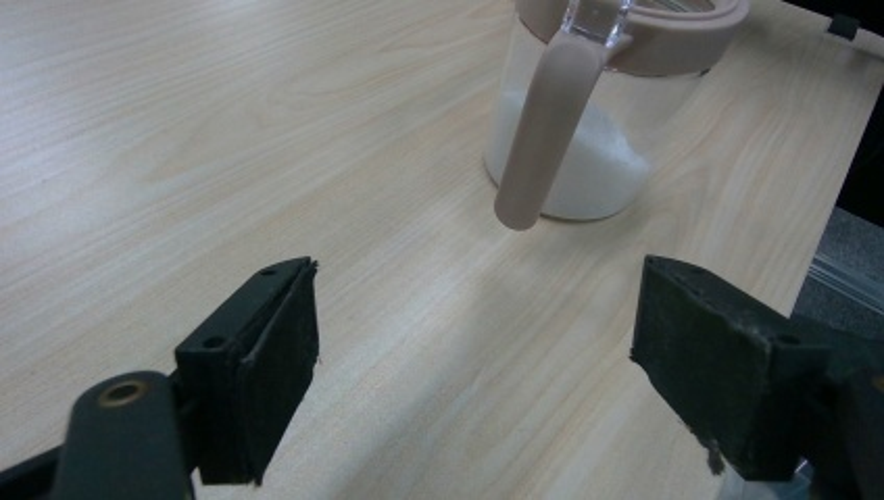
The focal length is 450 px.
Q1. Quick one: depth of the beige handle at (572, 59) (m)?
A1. 0.129

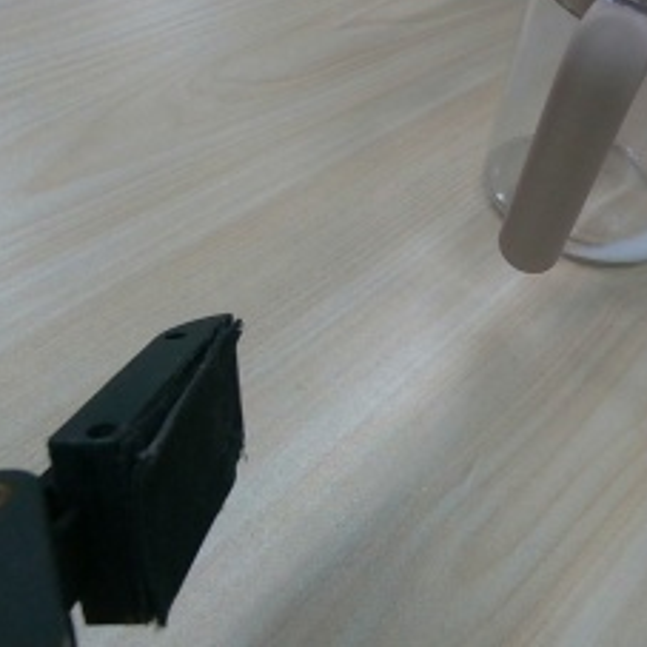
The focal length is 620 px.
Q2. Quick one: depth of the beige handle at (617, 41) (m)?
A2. 0.129

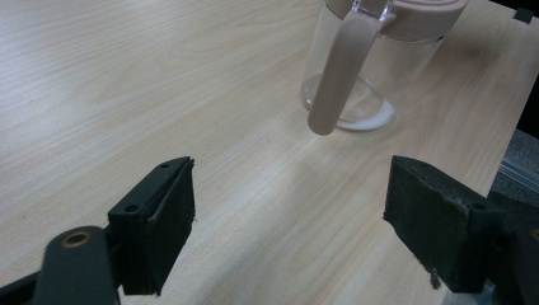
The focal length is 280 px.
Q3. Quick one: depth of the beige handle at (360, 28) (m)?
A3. 0.127

